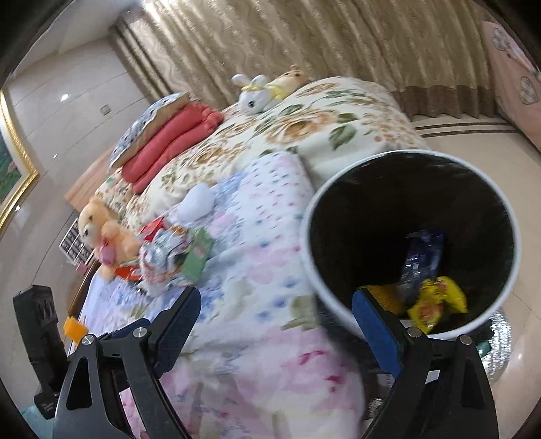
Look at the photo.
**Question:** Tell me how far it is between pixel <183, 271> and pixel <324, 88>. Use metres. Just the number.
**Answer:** 0.682

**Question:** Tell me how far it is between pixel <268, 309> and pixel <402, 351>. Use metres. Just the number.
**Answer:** 0.141

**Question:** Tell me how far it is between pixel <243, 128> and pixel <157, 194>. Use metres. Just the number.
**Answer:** 0.417

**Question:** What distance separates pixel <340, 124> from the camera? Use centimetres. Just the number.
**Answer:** 37.3

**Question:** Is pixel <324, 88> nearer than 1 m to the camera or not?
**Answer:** Yes.

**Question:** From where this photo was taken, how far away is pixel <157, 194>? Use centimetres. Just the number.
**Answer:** 72.2

